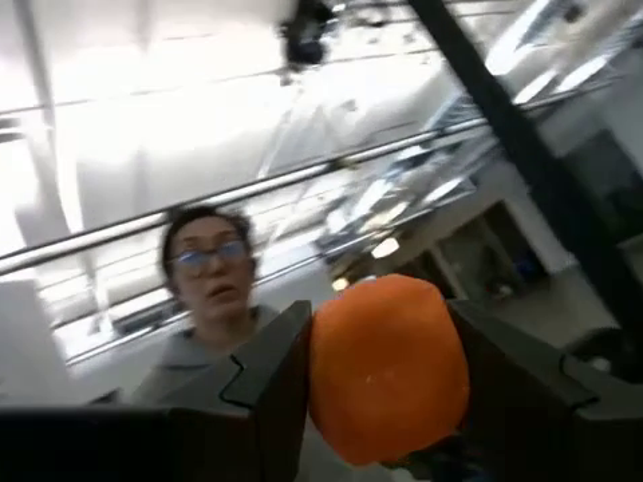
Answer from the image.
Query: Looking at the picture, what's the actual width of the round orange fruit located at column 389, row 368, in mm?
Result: 34 mm
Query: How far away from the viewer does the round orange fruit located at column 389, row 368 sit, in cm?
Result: 8.9 cm
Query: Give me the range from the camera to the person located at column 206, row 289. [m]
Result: 0.655 m
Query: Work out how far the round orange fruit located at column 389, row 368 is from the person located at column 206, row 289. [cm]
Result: 60.5 cm
